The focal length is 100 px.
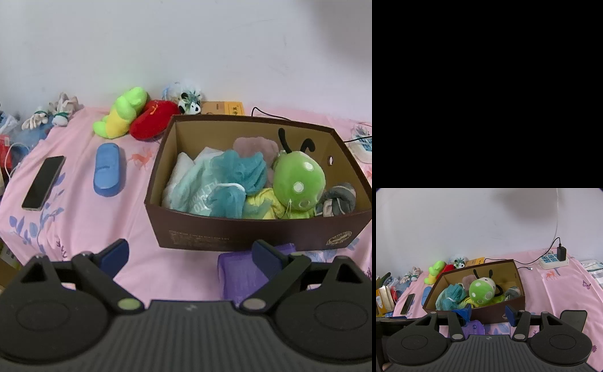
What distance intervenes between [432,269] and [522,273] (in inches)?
20.30

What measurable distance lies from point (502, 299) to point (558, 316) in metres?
0.20

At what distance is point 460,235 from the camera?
1.984ft

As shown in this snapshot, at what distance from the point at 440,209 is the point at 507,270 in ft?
1.79

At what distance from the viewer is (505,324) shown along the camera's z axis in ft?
1.01

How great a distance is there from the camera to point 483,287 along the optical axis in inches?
11.32

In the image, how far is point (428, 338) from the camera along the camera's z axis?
1.88 inches

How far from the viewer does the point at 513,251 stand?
0.67 meters

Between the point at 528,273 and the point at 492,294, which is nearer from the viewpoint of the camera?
the point at 492,294

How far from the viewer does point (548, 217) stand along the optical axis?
1.657 ft

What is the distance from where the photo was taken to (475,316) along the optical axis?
0.27 meters

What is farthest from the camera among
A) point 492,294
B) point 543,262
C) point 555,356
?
point 543,262

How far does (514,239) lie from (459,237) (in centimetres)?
35.0

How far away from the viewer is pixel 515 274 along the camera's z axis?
0.41 metres

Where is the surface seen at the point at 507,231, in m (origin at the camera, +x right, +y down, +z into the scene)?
(0.107, -0.297, 0.587)

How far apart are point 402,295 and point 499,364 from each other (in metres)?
0.83

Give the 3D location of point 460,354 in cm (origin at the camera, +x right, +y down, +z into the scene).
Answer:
(-1.4, 3.7, 4.1)

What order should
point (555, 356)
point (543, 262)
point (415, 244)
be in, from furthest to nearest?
point (415, 244)
point (543, 262)
point (555, 356)

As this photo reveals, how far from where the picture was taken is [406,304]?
50.5cm

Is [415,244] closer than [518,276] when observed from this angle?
No

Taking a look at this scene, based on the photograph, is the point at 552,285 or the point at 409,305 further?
the point at 409,305

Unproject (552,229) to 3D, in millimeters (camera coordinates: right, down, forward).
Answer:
(410, -338, 547)
